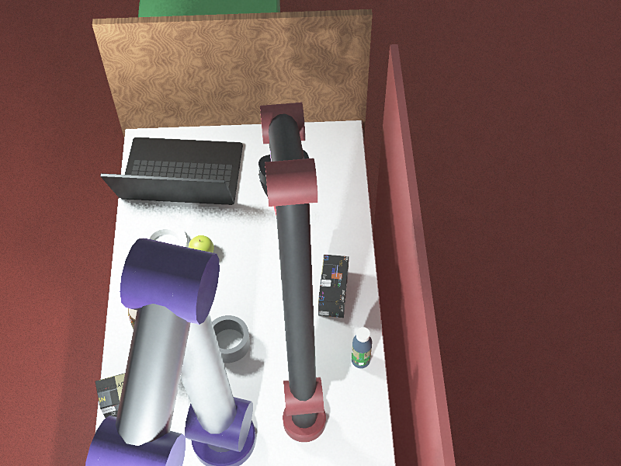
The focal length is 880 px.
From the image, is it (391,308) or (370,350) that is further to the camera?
(391,308)

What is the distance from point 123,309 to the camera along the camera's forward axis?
6.953 feet

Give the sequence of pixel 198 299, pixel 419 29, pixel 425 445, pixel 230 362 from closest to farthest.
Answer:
pixel 198 299, pixel 425 445, pixel 230 362, pixel 419 29

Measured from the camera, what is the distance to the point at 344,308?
2.074 m

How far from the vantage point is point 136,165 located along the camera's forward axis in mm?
2349

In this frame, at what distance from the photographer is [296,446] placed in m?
1.925

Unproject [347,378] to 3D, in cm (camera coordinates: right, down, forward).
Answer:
(8.4, 33.2, 201.3)

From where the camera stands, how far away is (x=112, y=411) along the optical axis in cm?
193.4

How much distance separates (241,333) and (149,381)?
816 mm

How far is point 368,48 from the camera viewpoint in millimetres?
2223

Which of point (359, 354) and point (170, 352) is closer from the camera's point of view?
point (170, 352)

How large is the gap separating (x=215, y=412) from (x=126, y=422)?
16.82 inches

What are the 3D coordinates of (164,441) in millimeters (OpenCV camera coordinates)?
(-211, 301, 1272)

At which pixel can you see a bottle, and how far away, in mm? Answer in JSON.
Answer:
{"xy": [362, 348], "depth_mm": 1947}

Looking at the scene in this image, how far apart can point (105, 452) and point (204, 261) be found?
1.010ft

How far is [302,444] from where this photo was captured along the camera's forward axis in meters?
1.927

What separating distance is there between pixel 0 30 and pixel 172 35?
1.823m

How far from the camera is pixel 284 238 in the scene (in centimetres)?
147.0
